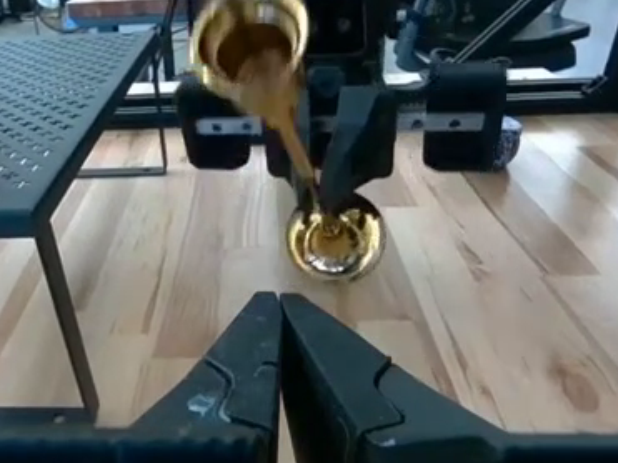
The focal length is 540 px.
1. camera to the spot at <532, 382> distance pls
Reply in plain English.
About 31.6 cm from the camera.
2. Distance of the spot at <57, 402> from the lens? Reply in plain English.
Its depth is about 28.1 cm.
3. How much greater is the camera distance to the spot at <435, 199> than to the spot at <450, 139>? Reply in plain English.
by 17.2 cm
4. Estimate the camera's range to the spot at <292, 192>. Reply in plain English.
Looks like 49.6 cm.
5. Which one is farther, camera-wise: the spot at <448, 214> or the spot at <327, 94>? Reply in plain English.
Farther: the spot at <448, 214>
